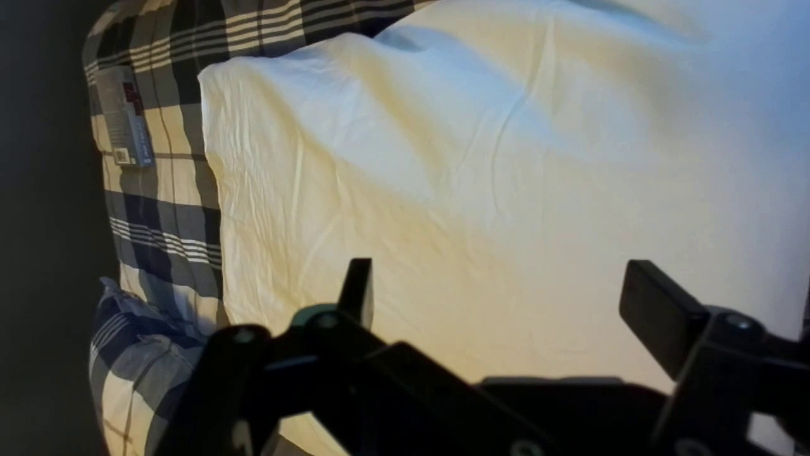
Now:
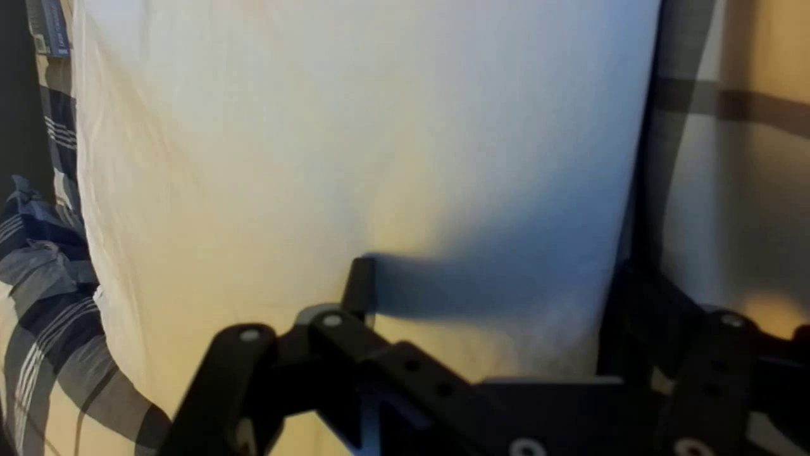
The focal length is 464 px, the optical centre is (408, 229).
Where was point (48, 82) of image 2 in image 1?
[123, 187]
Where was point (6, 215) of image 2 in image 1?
[105, 315]
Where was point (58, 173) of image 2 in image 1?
[129, 269]
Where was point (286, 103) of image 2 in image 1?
[601, 223]
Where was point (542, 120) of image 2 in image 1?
[780, 219]
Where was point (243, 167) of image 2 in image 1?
[557, 263]
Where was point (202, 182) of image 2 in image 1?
[509, 275]
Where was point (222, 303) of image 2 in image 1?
[523, 356]
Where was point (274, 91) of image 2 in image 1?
[589, 216]
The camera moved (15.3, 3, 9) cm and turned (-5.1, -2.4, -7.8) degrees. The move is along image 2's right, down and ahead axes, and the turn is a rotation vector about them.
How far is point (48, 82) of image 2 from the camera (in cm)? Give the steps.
Same point in image 1: (123, 187)
Lens distortion: small
With the camera's turn undone = (123, 187) rotated by (5.1, 2.4, 7.8) degrees = (156, 110)
Parallax in x = 156 − 48 = 108 px
Pixels from centre = 156 − 408 = -252 px
Depth = (focal length × move right − pixels from centre × move ahead) ÷ parallax = (464 × 15.3 − (-252) × 9) ÷ 108 = (7099.2 − (-2268)) ÷ 108 = 9367.2 ÷ 108 = 86.7 cm
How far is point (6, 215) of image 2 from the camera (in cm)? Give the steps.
Same point in image 1: (105, 315)
Lens distortion: small
With the camera's turn undone = (105, 315) rotated by (5.1, 2.4, 7.8) degrees = (129, 232)
Parallax in x = 129 − 6 = 123 px
Pixels from centre = 129 − 408 = -279 px
Depth = (focal length × move right − pixels from centre × move ahead) ÷ parallax = (464 × 15.3 − (-279) × 9) ÷ 123 = (7099.2 − (-2511)) ÷ 123 = 9610.2 ÷ 123 = 78.1 cm
